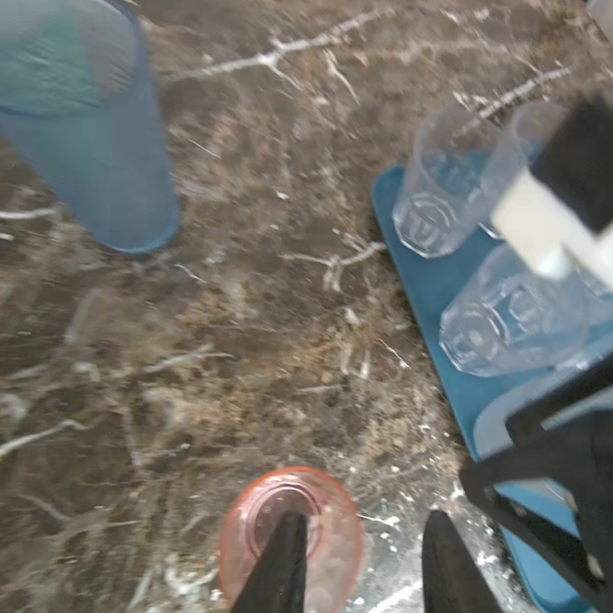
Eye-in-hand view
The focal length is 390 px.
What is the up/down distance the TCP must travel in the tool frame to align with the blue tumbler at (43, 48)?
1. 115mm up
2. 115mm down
1
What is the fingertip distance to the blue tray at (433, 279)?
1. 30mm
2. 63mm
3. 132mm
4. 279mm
4
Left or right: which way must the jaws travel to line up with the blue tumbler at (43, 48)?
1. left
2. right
1
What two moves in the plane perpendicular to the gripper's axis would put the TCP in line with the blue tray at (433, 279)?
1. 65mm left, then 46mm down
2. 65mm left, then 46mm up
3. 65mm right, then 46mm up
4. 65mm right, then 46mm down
4
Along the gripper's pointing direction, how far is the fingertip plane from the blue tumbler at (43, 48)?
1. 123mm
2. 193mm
2
